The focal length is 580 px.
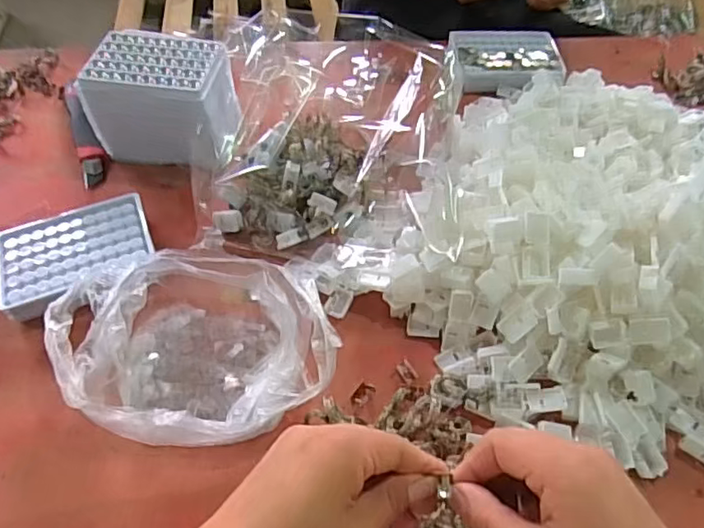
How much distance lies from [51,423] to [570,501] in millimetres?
372

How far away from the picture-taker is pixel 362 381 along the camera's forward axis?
467 millimetres

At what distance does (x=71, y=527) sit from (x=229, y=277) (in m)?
0.214

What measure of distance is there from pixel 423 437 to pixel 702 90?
54.6cm

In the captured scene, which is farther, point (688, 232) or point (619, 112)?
point (619, 112)

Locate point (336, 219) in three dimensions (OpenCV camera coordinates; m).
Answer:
(-0.014, -0.042, 0.550)

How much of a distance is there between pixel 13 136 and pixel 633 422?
0.674 m

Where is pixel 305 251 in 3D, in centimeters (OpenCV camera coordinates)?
(-4.4, -1.2, 54.6)

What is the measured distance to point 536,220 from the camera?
0.470 metres

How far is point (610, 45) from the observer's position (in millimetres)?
797

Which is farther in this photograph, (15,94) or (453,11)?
(453,11)

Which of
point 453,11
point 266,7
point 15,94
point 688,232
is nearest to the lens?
point 688,232

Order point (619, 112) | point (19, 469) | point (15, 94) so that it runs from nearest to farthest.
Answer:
point (19, 469) → point (619, 112) → point (15, 94)

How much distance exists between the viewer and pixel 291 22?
4.960 ft

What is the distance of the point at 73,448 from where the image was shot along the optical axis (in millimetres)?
428

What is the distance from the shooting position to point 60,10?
1.844 meters

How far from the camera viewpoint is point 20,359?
0.475 meters

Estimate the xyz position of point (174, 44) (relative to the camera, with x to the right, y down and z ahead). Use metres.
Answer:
(-0.180, -0.222, 0.588)

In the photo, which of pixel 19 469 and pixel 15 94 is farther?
pixel 15 94

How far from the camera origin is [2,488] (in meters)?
0.409

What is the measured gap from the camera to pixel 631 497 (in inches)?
10.41

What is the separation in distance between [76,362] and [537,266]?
0.357 metres

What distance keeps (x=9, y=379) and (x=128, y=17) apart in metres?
1.457
